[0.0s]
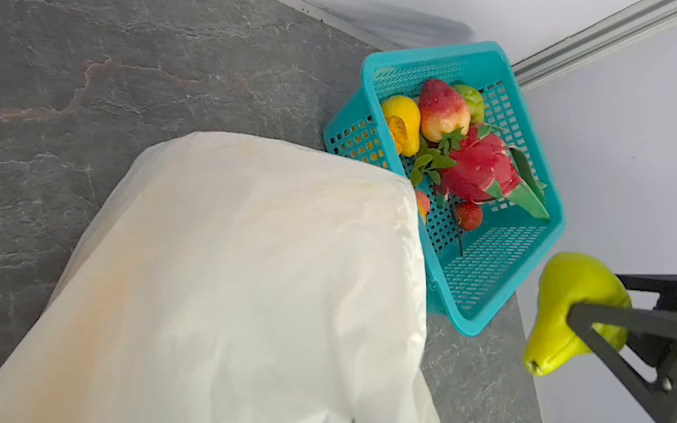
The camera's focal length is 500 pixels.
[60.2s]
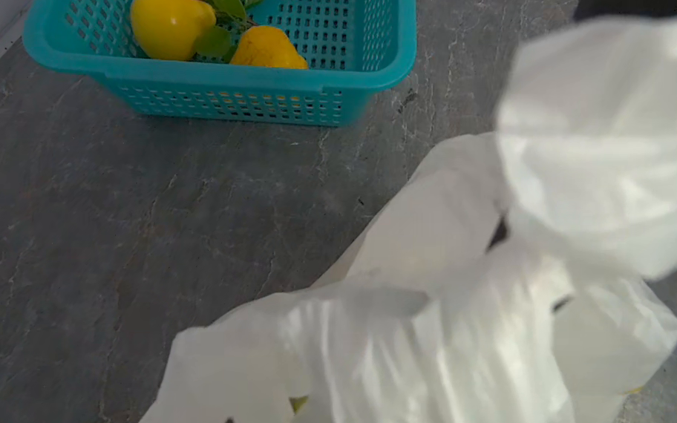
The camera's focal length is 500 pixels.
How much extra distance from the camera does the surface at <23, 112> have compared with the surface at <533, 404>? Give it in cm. 35.9 centimetres behind.
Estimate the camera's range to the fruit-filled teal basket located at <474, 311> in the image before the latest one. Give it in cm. The fruit-filled teal basket located at <474, 311> in the image before the latest one sits about 49.2 centimetres away.
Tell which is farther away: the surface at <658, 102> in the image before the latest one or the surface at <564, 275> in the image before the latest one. Looks like the surface at <658, 102> in the image before the latest one.
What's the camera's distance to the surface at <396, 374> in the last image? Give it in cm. The depth is 7.5 centimetres.
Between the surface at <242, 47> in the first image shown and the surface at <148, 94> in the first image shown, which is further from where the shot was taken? The surface at <242, 47> in the first image shown is further.
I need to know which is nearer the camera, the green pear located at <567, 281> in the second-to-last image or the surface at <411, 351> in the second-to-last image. The surface at <411, 351> in the second-to-last image, it seems.
